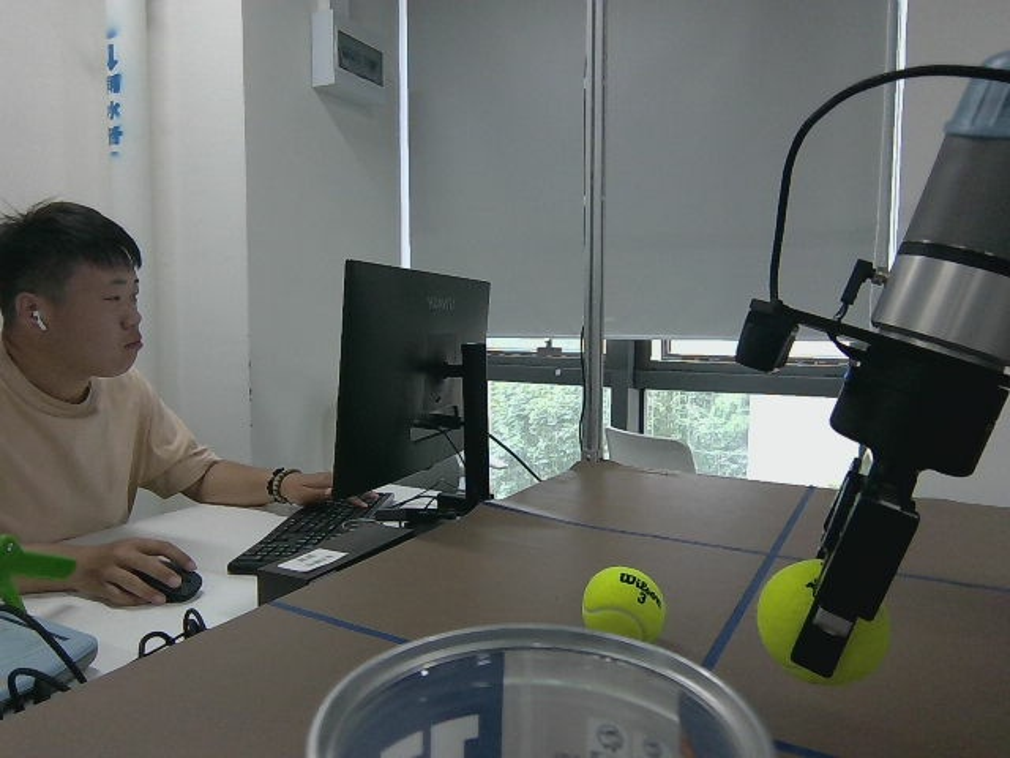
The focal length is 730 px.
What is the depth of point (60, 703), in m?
0.517
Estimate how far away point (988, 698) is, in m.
0.536
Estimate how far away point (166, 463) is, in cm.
135.4
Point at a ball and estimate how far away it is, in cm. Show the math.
Location: (622, 600)
Edge pixels: (584, 591), (665, 610)
Apparent size = sqrt((665 - 584)**2 + (610 - 591)**2) = 83 px
Real size ~ 6.7 cm
Depth = focal length * real size / apparent size = 730 * 6.7 / 83 = 58.9 cm
